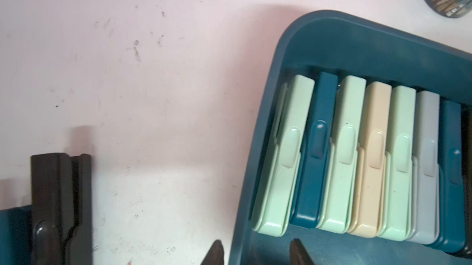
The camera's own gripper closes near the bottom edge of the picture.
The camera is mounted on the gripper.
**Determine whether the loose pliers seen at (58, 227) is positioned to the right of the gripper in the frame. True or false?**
False.

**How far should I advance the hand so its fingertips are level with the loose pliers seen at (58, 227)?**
That'd be 46 millimetres.

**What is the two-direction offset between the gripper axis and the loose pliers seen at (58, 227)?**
Move the gripper 147 millimetres left and 36 millimetres down.

